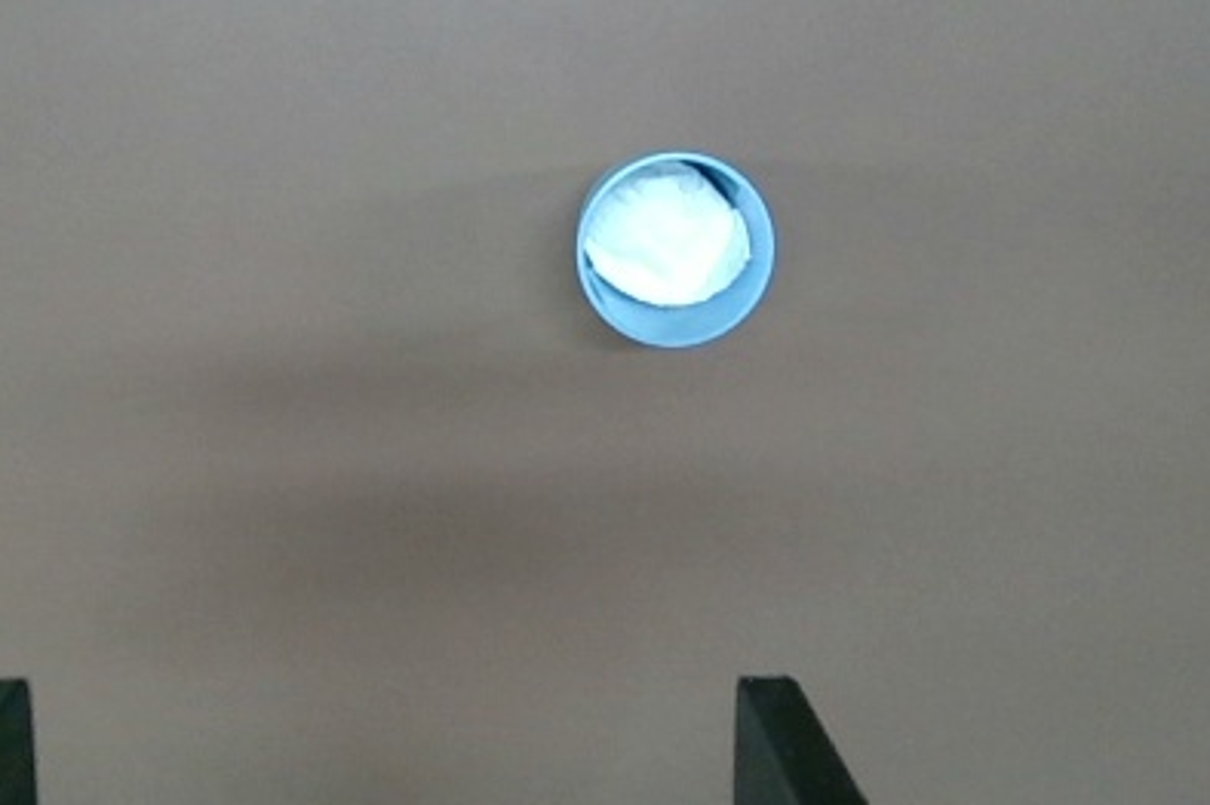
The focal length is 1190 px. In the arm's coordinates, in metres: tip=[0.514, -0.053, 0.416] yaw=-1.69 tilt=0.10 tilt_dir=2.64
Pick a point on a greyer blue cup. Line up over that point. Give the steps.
Greyer blue cup: at (710, 318)
Spot straight below the gripper: (476, 220)
Error right in the image ≈ 0.109 m
Error up in the image ≈ -0.041 m
Image right, in the arm's axes = (cos(yaw), sin(yaw)) = (cos(-1.69), sin(-1.69)) = (-0.119, -0.993)
Image up, in the arm's axes = (-sin(yaw), cos(yaw)) = (0.993, -0.119)
Move = error right * image right + error up * image up = 0.109 * (-0.119, -0.993) + (-0.041) * (0.993, -0.119) = (-0.054, -0.103) m
New position = tip + move = (0.514, -0.053) + (-0.054, -0.103) = (0.460, -0.156) m
Length of the move = sqrt((-0.054)^2 + (-0.103)^2) = 0.116 m
Lined up before the move (within 0.02 m)? 0.116 >= 0.02, so no
